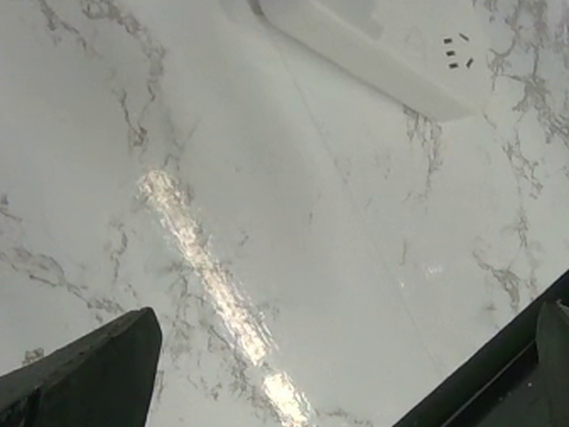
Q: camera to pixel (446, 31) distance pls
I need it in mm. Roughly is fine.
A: 329
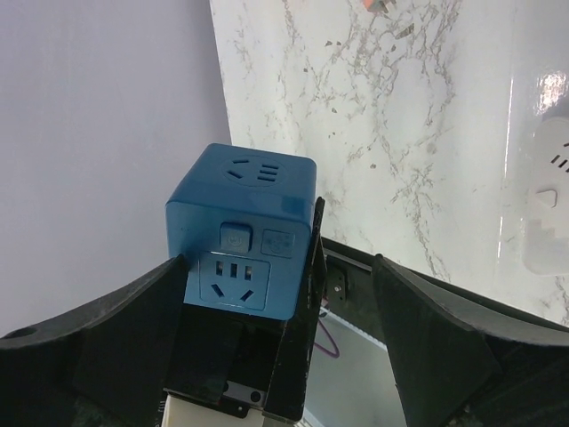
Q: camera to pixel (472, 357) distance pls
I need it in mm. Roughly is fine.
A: 69
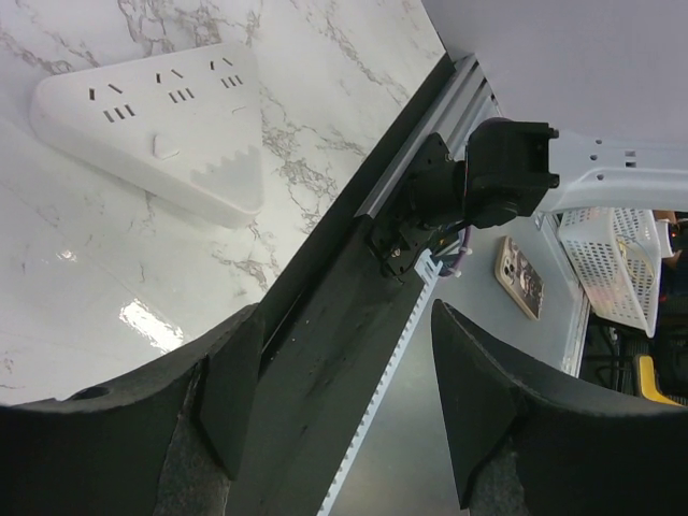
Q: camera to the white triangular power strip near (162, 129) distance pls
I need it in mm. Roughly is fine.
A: 248
